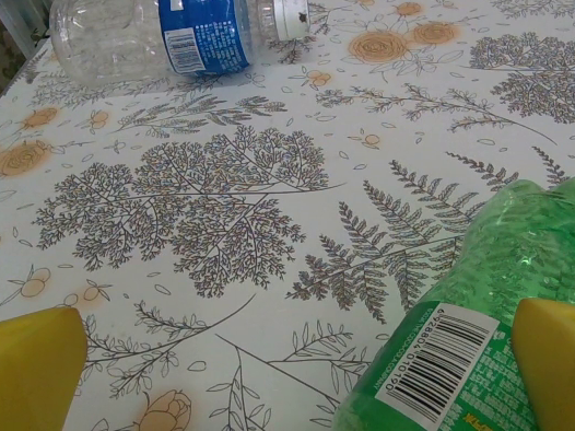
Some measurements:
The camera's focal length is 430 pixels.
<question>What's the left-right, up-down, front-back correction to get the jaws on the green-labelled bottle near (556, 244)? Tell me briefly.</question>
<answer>Approximately 0.074 meters to the right, 0.001 meters up and 0.028 meters forward.</answer>
